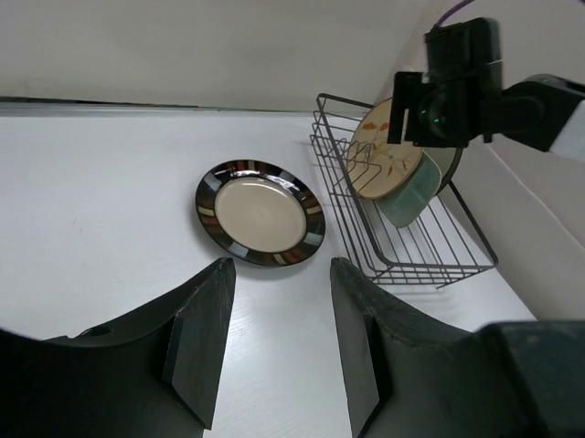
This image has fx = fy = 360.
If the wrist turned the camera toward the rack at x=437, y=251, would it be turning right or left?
Right
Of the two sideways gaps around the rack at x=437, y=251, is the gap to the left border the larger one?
Yes
